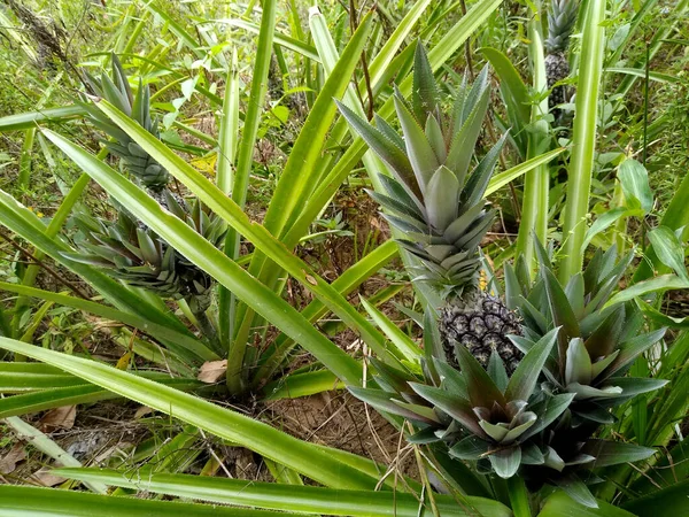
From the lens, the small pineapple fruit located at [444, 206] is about 54.7 cm away.
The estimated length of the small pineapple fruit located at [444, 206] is 29.0 cm.
